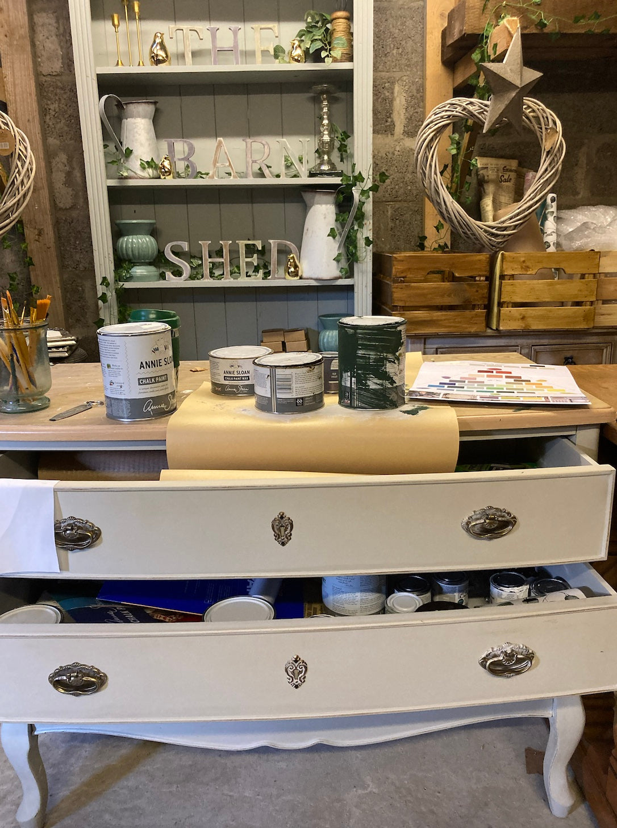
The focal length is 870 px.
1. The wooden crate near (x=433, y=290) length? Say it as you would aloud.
One foot
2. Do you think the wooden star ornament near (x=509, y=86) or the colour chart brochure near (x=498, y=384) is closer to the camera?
The colour chart brochure
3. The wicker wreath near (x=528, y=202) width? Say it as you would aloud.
One foot
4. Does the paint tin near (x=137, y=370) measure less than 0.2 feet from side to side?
No
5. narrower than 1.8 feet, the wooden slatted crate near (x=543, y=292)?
Yes
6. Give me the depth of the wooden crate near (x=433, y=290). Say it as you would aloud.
Seven feet
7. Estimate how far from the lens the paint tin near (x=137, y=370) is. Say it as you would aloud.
Four feet
